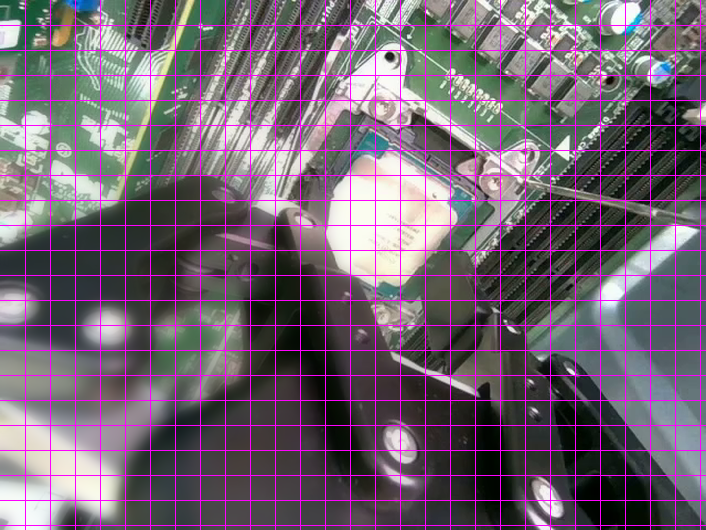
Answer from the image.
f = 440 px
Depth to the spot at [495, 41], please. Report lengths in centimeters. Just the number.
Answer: 12.7
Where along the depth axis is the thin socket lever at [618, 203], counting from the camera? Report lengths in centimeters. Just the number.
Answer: 11.2
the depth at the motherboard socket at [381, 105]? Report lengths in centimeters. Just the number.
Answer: 14.0
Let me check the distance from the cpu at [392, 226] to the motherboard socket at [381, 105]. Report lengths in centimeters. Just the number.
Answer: 4.2
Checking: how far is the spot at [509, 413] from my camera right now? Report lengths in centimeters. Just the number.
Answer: 8.0
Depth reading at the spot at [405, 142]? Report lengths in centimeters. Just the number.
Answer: 14.7
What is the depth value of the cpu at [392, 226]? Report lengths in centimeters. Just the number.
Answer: 15.9
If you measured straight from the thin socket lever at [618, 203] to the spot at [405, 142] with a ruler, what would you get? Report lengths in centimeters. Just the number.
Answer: 6.7
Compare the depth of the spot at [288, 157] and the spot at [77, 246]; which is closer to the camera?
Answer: spot at [77, 246]
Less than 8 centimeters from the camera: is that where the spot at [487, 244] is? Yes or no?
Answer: no
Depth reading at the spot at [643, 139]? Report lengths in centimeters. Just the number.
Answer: 14.4
